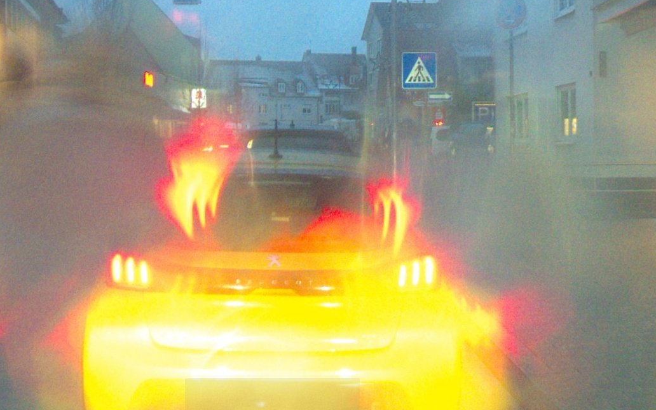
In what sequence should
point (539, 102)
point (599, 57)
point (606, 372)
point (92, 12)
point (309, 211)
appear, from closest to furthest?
point (309, 211) → point (606, 372) → point (599, 57) → point (539, 102) → point (92, 12)

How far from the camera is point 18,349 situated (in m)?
7.31

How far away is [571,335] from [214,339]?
419 centimetres

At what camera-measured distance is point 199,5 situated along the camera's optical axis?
92.5 ft

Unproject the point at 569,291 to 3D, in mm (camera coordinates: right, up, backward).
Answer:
(2266, -772, -9788)

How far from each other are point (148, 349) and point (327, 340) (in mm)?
747

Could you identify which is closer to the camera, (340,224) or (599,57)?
(340,224)

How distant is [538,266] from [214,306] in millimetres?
7951

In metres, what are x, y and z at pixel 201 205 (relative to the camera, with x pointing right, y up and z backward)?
(-0.58, 0.00, -4.68)

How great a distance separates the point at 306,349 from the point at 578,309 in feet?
16.8

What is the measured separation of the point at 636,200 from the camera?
2136 centimetres

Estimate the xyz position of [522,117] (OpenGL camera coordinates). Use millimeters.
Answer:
(5217, 2236, -27523)

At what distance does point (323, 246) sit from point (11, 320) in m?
5.05

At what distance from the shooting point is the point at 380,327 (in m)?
4.33

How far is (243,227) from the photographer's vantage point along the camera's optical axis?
440 cm

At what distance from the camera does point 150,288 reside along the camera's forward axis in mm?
4361

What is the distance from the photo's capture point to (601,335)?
310 inches

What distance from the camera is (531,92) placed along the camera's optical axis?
26.0m

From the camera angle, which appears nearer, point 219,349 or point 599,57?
point 219,349

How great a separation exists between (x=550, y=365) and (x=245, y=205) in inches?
124

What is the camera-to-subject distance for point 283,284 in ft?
14.0

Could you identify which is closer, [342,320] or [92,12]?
[342,320]

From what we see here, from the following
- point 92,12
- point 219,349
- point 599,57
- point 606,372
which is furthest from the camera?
point 92,12
